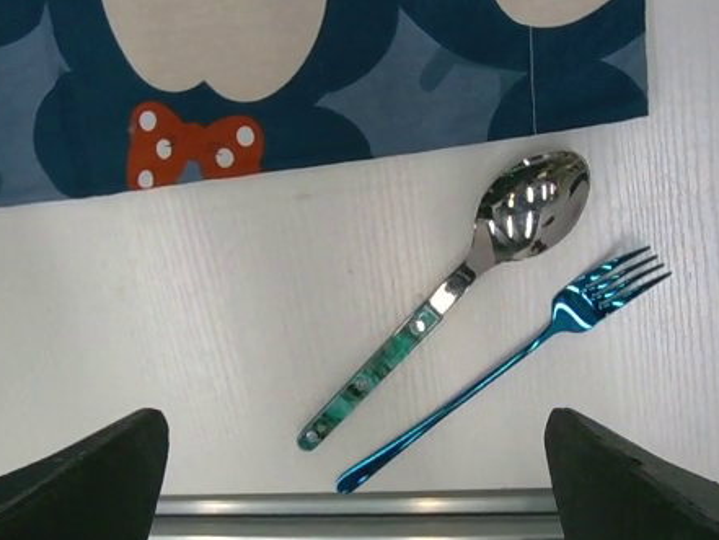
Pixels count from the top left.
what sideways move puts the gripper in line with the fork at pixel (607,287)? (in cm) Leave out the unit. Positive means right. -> 11.8
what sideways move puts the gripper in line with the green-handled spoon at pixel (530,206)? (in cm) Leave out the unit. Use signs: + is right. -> 7.5
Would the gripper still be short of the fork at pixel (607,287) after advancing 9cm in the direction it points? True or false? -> True.
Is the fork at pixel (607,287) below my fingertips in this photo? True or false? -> False.
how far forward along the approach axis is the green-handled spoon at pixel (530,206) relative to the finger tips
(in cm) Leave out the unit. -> 14.3
